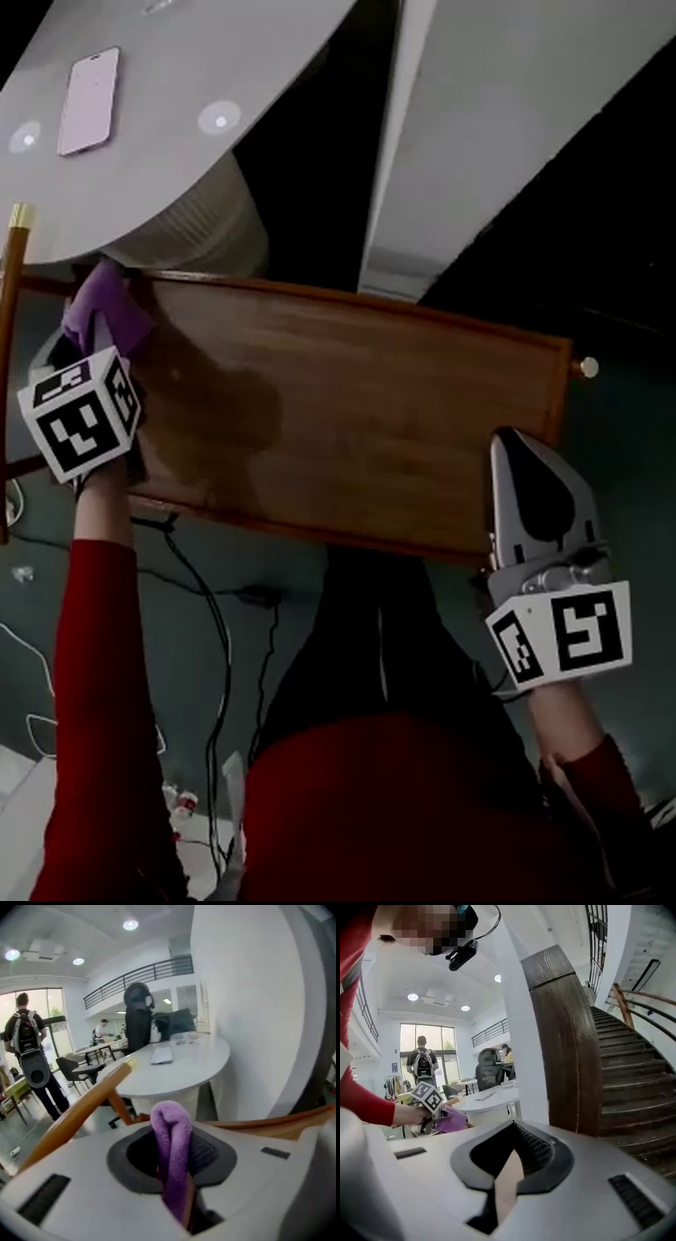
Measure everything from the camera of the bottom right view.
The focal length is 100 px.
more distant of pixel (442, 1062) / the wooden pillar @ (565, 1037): Pixel (442, 1062)
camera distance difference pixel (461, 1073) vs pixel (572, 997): 540.5 centimeters
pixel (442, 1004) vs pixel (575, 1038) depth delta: 371.9 centimeters
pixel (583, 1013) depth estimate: 16.9 centimeters
